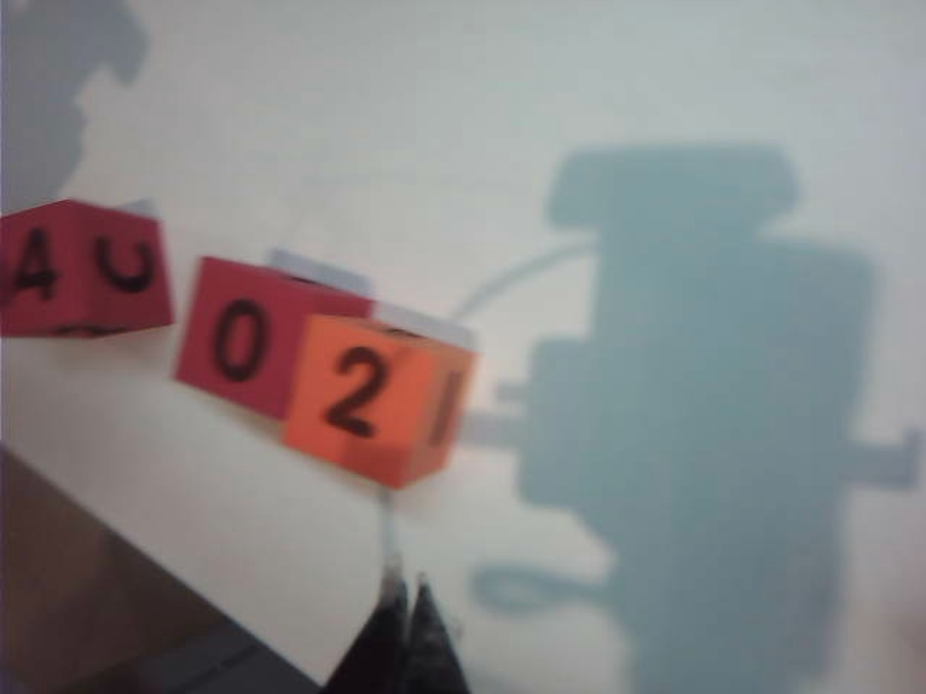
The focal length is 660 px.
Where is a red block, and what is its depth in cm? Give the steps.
Pixel: (249, 314)
Opposite edges: (249, 406), (289, 276)
Size in pixels = sqrt((289 - 249)^2 + (406 - 276)^2) = 136 px
Real size: about 5.1 cm
Distance = focal length * real size / size in pixels = 660 * 5.1 / 136 = 24.7 cm
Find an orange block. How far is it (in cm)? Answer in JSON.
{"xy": [381, 389], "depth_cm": 22.6}
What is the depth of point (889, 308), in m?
0.231
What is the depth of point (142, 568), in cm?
123.9
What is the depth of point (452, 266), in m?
0.278
